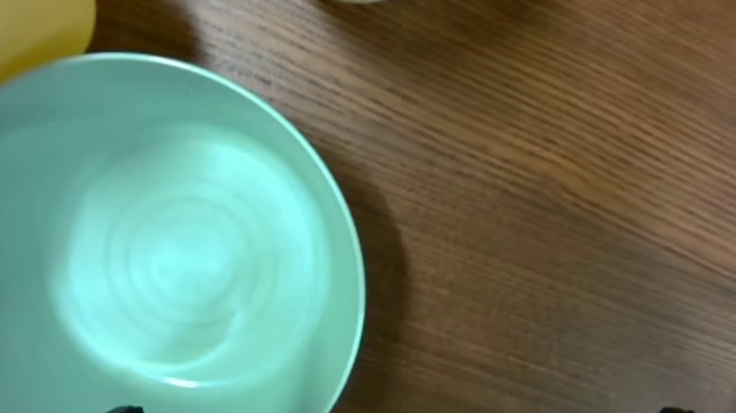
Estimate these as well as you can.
What's the distance from my viewpoint to point column 696, row 378? -> 18.7 cm.
Measure the straight-line distance from point column 696, row 378 to point column 624, row 120. -> 9.8 cm.
More than 13 cm between the camera and point column 624, row 120? Write 1 for yes and 0 for no. -> 1
Are the camera and point column 701, row 264 separated by more than 30 cm? Write 1 for yes and 0 for no. -> 0
Quick sanity check: point column 125, row 36 more than 10 cm out from the camera? Write 1 for yes and 0 for no. -> 1
Estimate how far from the lens point column 449, row 197 is. -> 18.6 cm.
please estimate depth for point column 103, row 172 -> 18.6 cm.
Estimate how far from the lens point column 636, row 187 is. -> 18.4 cm.
